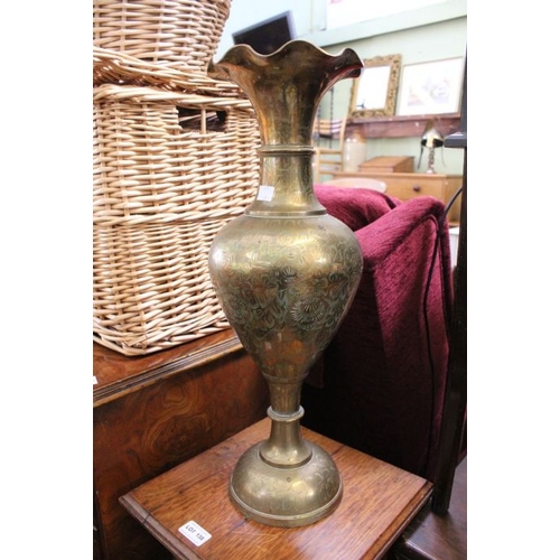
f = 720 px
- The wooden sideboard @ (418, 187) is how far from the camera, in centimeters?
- 289 centimeters
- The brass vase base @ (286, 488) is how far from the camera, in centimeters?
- 97 centimeters
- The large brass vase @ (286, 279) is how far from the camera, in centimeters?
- 85 centimeters
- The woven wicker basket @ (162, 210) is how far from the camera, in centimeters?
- 109 centimeters
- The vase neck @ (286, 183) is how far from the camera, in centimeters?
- 90 centimeters
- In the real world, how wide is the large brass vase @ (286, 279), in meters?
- 0.18 meters
